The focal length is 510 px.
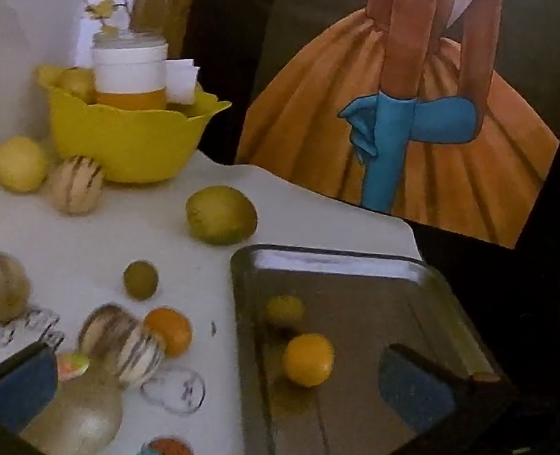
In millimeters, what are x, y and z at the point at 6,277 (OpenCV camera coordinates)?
(-172, 32, 283)

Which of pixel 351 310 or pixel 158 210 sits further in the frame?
pixel 158 210

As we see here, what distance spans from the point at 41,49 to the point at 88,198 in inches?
8.30

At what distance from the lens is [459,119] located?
86.9cm

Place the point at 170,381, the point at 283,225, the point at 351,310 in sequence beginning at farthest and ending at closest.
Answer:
the point at 283,225 → the point at 351,310 → the point at 170,381

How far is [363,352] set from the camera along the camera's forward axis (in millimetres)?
381

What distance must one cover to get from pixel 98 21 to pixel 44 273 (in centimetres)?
37.2

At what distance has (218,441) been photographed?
0.27 m

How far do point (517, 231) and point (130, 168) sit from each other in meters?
0.80

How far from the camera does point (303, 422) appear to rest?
299 mm

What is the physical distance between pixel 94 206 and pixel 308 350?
0.842 feet

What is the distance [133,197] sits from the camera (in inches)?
20.30

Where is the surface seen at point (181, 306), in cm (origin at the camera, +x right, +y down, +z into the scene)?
(-7.4, 6.1, 37.6)

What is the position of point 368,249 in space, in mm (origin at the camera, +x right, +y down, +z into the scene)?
(100, 25, 562)

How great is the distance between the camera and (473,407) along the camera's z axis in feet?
0.28

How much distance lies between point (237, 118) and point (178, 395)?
0.67 meters

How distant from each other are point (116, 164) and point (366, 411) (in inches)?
13.59

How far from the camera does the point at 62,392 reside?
0.21m

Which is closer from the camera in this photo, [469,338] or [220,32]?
[469,338]

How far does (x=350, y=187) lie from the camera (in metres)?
0.93

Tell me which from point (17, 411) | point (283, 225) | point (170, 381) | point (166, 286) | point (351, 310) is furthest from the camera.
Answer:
point (283, 225)

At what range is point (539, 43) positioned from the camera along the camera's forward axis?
80.4 cm

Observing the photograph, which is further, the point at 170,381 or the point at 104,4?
the point at 104,4
